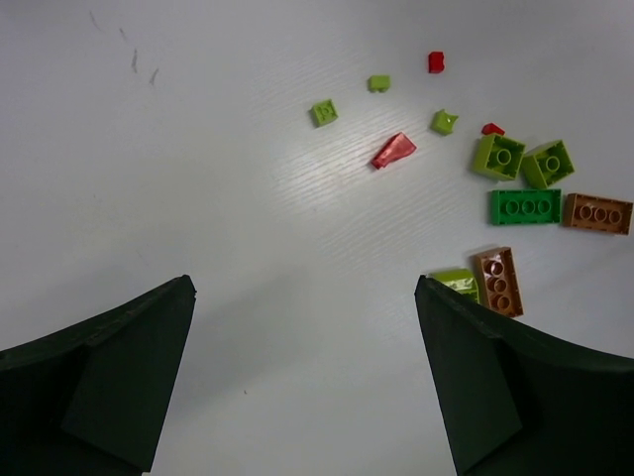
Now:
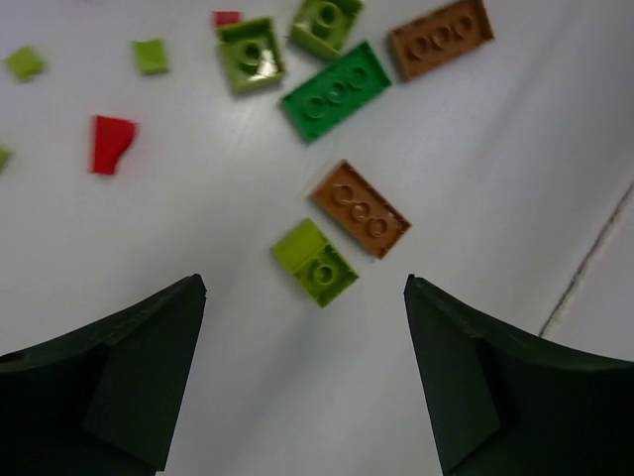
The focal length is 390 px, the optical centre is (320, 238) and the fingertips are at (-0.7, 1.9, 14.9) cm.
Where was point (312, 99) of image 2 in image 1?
[512, 202]
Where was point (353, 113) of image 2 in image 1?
[528, 224]
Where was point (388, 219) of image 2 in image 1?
[511, 302]
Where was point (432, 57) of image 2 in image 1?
[588, 222]
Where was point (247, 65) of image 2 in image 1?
[495, 161]
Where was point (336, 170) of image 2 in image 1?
[500, 250]
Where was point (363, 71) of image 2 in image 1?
[547, 205]
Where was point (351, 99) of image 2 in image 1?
[533, 216]
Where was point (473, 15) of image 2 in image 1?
[621, 213]
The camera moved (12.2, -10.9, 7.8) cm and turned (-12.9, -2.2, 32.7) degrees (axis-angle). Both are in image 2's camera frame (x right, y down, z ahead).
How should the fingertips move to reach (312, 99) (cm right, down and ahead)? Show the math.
In image 1: (512, 202)
Lens distortion: small
Without the rotation = (512, 202) rotated by (12.9, 2.2, -32.7) degrees = (465, -2)
Shift in x = 465 - 312 = 153 px
Pixels from centre = 465 - 320 = 145 px
Depth = (focal length * move right - pixels from centre * move ahead) / shift = (390 * 12.2 - 145 * 7.8) / 153 = (4758 - 1131) / 153 = 3627 / 153 = 23.7 cm
Right of the camera = (x - centre x) * depth / focal length = (312 - 320) * 23.7 / 390 = -0.5 cm
Down from the camera = (y - centre y) * depth / focal length = (99 - 238) * 23.7 / 390 = -8.4 cm
From the fingertips = (right, down, depth) - fingertips = (-0.5, -8.4, 23.7) - (-0.7, 1.9, 14.9) = (0.2, -10.3, 8.8) cm
Would closing now pinch that exact spot? no
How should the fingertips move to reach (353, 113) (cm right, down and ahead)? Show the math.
In image 1: (528, 224)
Lens distortion: small
Without the rotation = (528, 224) rotated by (12.9, 2.2, -32.7) degrees = (492, 10)
Shift in x = 492 - 353 = 139 px
Pixels from centre = 492 - 320 = 172 px
Depth = (focal length * move right - pixels from centre * move ahead) / shift = (390 * 12.2 - 172 * 7.8) / 139 = (4758 - 1341.6) / 139 = 3416.4 / 139 = 24.6 cm
Right of the camera = (x - centre x) * depth / focal length = (353 - 320) * 24.6 / 390 = 2.1 cm
Down from the camera = (y - centre y) * depth / focal length = (113 - 238) * 24.6 / 390 = -7.9 cm
From the fingertips = (right, down, depth) - fingertips = (2.1, -7.9, 24.6) - (-0.7, 1.9, 14.9) = (2.8, -9.8, 9.7) cm
Would closing now pinch that exact spot? no
